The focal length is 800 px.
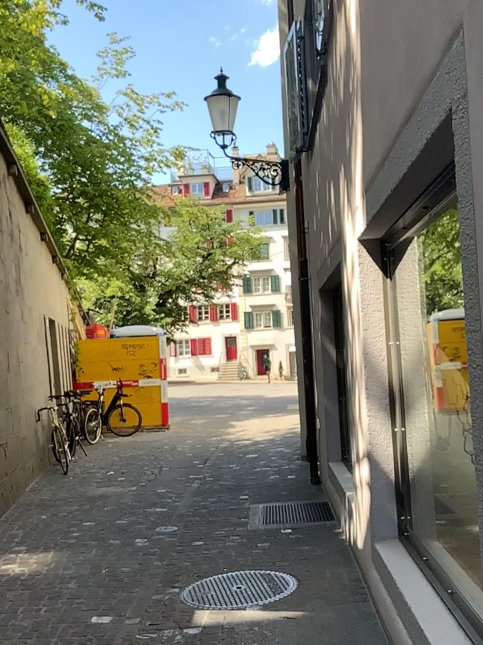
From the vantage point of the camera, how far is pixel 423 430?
430cm

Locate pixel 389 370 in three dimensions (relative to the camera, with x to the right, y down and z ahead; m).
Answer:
(0.92, 0.30, 4.95)

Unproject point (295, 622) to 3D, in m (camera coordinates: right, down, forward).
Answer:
(0.29, 1.59, 4.27)

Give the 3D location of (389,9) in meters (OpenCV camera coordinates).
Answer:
(0.56, -1.18, 3.02)

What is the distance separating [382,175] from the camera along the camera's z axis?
3316 millimetres

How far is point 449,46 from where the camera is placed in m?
2.07

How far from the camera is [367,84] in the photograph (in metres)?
3.95

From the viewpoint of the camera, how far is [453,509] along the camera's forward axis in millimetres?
3551

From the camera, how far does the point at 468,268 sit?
209 cm

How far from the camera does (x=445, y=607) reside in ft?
9.50

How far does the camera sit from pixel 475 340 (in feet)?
6.58

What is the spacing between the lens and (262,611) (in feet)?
14.8
